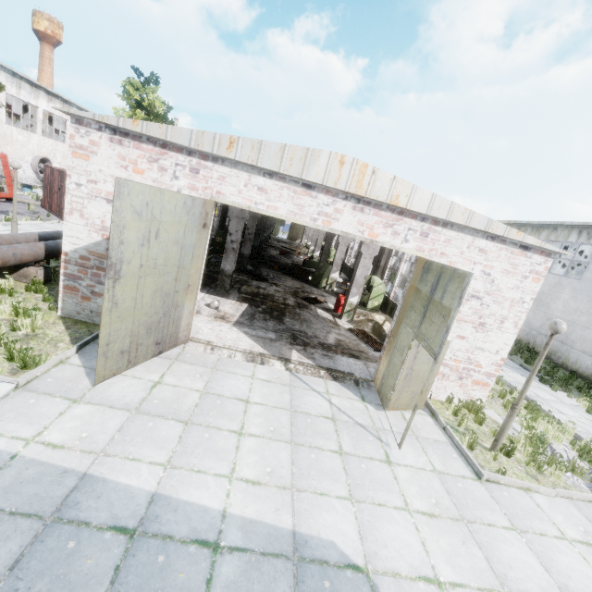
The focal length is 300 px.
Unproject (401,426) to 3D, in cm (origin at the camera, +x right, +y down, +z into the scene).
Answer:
(257, 318, 718)

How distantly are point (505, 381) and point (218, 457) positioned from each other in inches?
444

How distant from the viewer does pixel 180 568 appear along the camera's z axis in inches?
133

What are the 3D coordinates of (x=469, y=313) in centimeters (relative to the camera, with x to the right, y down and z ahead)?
(488, 48, 834)

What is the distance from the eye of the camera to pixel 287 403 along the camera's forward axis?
6875 millimetres

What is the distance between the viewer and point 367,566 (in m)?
3.92

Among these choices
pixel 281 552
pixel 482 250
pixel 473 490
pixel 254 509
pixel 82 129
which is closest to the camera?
pixel 281 552

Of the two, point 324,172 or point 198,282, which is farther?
point 198,282

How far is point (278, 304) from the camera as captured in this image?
13.9 meters

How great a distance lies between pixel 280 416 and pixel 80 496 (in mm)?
3543

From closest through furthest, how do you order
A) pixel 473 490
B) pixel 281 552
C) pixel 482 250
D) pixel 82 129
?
pixel 281 552 → pixel 473 490 → pixel 82 129 → pixel 482 250

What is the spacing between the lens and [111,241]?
500 centimetres

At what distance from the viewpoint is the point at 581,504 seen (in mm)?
6184

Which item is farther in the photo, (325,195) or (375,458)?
(325,195)

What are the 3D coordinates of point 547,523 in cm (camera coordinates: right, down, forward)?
(463, 418, 545)

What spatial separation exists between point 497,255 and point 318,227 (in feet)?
16.0

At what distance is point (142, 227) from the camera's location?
5516 millimetres

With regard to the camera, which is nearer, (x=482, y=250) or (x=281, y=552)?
(x=281, y=552)

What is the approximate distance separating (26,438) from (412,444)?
708cm

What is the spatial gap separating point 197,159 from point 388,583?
8498mm

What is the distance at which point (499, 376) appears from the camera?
452 inches

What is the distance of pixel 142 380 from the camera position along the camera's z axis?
20.8ft

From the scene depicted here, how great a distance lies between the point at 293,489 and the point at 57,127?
6978cm
